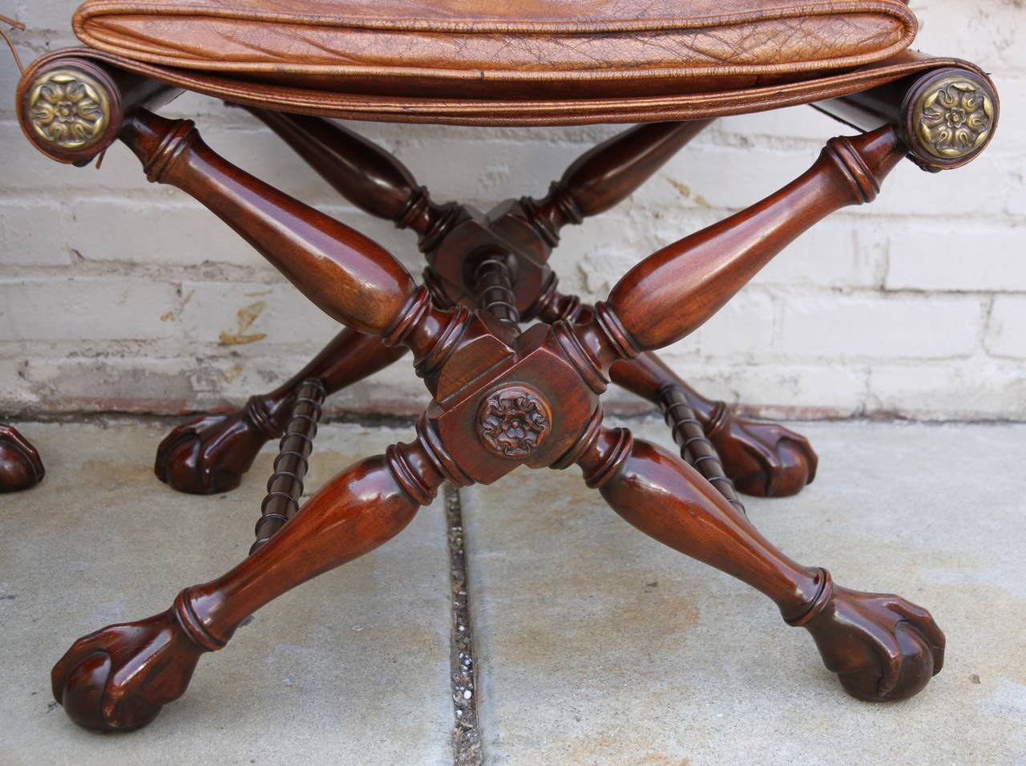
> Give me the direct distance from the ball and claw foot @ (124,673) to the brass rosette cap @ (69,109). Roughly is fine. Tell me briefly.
Straight line: 34 cm.
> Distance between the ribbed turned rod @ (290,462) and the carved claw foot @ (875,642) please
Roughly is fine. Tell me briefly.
Approximately 42 cm.
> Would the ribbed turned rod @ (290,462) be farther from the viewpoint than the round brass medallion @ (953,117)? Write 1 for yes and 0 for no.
1
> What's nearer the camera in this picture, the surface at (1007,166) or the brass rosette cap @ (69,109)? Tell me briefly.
Looks like the brass rosette cap @ (69,109).
